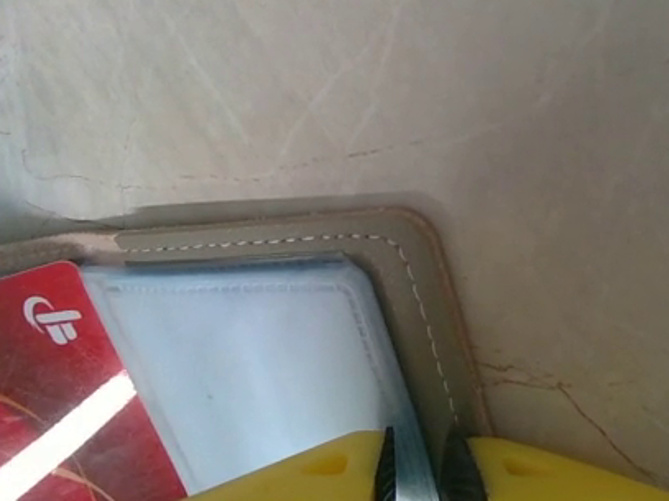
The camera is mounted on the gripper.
From where the picture was taken, the red credit card located at <7, 399> is about 12.5 cm away.
With respect to the fingers, the red credit card located at <7, 399> is located on the left.
